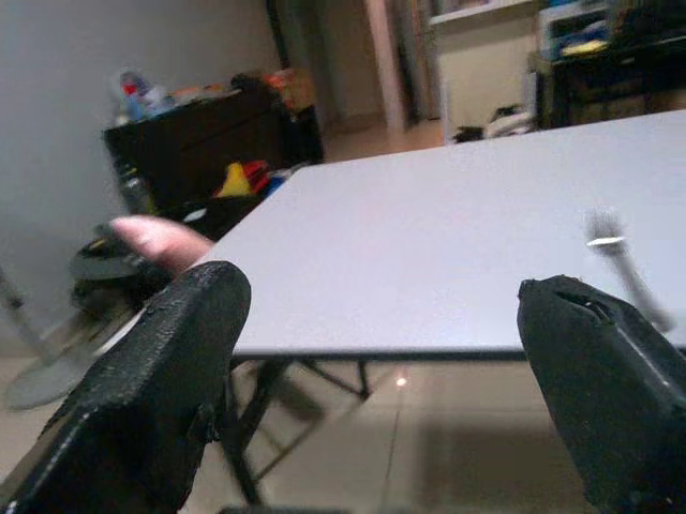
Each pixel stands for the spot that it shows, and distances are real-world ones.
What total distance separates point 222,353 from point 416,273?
1.315ft

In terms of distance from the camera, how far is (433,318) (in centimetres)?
39.5

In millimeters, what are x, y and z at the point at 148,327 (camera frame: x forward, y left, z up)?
(70, 32, -11)

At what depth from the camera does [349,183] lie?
836mm

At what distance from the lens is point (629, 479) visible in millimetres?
65

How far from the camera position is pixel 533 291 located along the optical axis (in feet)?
0.316

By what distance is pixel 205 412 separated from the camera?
0.249ft

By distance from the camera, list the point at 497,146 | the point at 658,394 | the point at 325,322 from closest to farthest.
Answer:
the point at 658,394, the point at 325,322, the point at 497,146

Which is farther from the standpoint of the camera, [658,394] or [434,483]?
[434,483]

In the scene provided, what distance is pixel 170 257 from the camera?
36.24 inches

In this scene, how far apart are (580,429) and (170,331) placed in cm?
7.2

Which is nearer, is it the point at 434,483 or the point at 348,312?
the point at 348,312

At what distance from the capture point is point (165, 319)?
72 millimetres

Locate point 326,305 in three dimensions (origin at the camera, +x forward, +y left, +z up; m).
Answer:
(0.460, 0.020, -0.051)

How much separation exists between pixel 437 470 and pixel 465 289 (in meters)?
0.676

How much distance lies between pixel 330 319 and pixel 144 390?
14.85 inches

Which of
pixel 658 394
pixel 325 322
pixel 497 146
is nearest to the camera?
pixel 658 394

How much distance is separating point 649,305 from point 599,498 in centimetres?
32.5

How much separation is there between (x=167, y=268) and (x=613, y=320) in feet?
3.097

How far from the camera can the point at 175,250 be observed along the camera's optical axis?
3.041 ft

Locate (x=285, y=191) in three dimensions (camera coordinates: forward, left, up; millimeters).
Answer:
(878, 120, 132)

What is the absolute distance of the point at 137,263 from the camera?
0.891 m

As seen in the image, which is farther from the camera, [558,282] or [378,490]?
[378,490]
